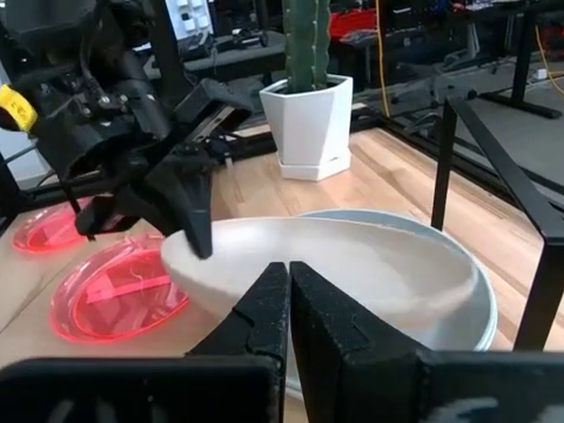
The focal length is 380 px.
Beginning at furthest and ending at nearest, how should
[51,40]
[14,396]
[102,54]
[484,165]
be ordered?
[484,165] > [102,54] > [51,40] > [14,396]

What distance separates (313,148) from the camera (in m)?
0.605

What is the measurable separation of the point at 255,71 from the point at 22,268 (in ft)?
2.409

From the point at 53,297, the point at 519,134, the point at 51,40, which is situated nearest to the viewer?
the point at 51,40

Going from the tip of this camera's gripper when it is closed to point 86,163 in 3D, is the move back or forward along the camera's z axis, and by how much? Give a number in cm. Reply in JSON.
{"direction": "forward", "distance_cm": 14.4}

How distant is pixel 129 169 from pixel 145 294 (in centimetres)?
14.0

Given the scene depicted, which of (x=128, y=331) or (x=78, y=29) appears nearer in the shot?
(x=78, y=29)

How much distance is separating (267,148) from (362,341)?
2.336ft

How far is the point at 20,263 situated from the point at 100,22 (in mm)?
435

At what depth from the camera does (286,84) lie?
0.636 meters

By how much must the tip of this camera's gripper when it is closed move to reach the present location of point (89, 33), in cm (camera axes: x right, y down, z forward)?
(-13.0, -13.8, 13.3)

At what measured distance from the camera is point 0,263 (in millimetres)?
536

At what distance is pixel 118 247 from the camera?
40.8cm

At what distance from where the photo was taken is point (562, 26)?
3.513m

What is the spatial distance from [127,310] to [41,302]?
10.9 centimetres

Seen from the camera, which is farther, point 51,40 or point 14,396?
point 51,40

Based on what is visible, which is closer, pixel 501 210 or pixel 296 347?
pixel 296 347

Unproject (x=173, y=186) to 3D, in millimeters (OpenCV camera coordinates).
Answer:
(-82, -19, 282)

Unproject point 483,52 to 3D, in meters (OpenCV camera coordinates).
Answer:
(1.812, -1.441, 3.569)

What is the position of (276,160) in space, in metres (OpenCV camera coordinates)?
(-0.011, -0.097, 0.722)

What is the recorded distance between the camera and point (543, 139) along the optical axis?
8.796 feet

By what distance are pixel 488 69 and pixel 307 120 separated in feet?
12.334

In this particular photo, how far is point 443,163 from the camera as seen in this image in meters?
0.351

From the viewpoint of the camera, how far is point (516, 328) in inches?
13.23

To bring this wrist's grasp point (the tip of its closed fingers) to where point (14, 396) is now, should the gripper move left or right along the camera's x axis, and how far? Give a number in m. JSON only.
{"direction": "left", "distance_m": 0.027}

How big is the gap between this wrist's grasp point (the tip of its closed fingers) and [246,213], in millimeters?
460

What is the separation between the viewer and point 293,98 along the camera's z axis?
557 millimetres
